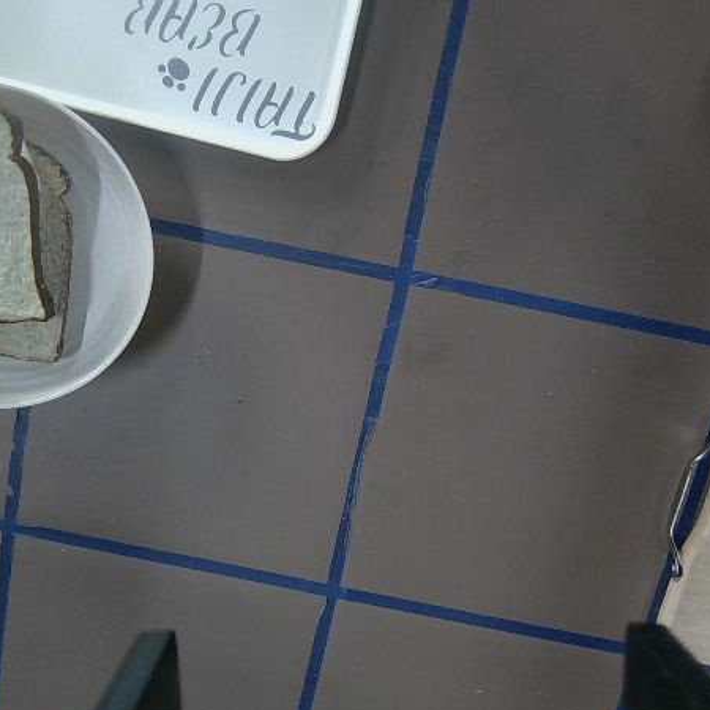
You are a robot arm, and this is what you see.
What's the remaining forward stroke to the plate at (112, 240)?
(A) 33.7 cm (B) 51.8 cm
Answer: (A)
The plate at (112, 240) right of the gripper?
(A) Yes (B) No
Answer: (B)
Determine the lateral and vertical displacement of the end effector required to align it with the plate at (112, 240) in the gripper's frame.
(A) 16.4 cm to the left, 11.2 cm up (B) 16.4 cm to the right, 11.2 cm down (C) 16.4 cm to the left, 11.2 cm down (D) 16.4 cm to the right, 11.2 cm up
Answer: (A)
